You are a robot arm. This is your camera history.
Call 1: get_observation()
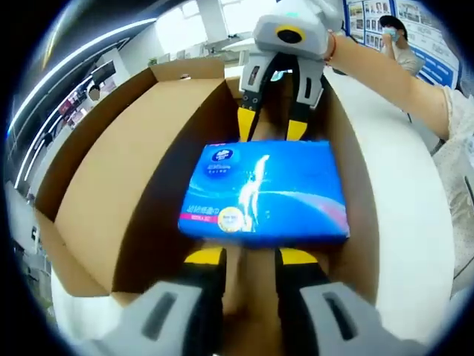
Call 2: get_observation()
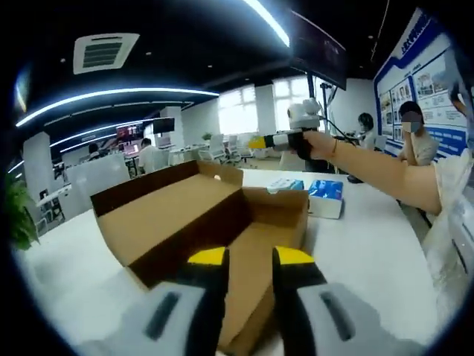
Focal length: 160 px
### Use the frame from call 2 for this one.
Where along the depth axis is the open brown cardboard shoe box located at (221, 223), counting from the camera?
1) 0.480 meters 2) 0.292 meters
2

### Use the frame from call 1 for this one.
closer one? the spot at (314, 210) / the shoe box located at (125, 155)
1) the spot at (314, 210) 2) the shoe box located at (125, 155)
1

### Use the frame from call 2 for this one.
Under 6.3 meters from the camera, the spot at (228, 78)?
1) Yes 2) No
1

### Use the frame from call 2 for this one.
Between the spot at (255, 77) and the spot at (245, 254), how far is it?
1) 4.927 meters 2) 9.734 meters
1

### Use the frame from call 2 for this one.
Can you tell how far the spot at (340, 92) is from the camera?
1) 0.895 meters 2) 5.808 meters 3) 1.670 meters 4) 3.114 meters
4

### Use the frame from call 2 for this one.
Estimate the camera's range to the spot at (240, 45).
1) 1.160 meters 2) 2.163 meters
2

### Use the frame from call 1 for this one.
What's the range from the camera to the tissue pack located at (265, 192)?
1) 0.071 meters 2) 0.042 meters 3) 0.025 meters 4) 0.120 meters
4

